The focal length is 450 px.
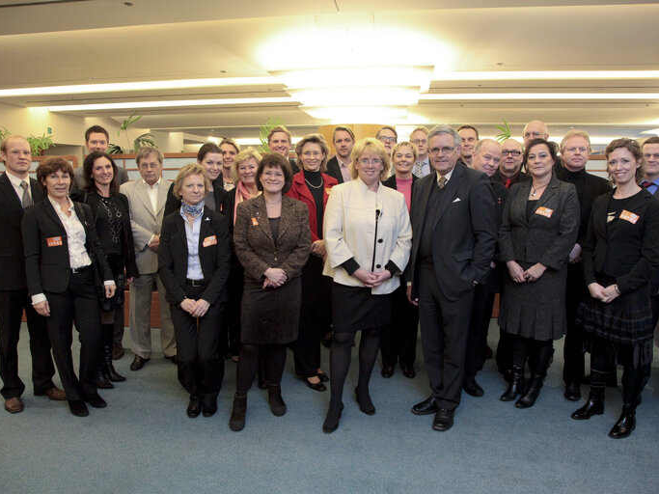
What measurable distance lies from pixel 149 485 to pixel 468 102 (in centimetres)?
1170

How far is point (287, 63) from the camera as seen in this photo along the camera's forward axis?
8.00 metres

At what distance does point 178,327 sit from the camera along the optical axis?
2.68 m

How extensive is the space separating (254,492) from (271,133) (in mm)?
2490

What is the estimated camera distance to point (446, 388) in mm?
2680

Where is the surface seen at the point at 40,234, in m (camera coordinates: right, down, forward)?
(-1.66, -0.07, 2.55)

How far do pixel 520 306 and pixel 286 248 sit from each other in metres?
1.50

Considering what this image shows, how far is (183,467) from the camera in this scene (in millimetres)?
2251

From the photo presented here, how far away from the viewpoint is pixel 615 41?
664cm

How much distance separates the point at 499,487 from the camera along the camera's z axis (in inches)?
82.7

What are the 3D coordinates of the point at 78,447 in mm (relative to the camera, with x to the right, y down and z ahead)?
(-1361, 1086, 2423)

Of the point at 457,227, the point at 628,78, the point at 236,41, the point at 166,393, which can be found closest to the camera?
the point at 457,227

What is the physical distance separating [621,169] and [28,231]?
3.35 m

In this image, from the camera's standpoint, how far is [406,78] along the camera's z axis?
8.00m

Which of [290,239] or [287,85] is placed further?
[287,85]

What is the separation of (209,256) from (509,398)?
2.15 metres

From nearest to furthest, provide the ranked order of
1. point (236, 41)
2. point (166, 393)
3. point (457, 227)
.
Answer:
point (457, 227) < point (166, 393) < point (236, 41)

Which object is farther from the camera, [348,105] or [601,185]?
[348,105]

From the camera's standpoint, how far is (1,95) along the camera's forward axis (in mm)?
10887

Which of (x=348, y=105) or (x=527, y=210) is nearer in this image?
(x=527, y=210)

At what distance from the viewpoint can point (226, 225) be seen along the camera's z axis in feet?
9.13

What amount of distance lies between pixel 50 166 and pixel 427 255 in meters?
2.24

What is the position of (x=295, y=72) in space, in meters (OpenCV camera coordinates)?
(-0.61, -3.16, 8.11)
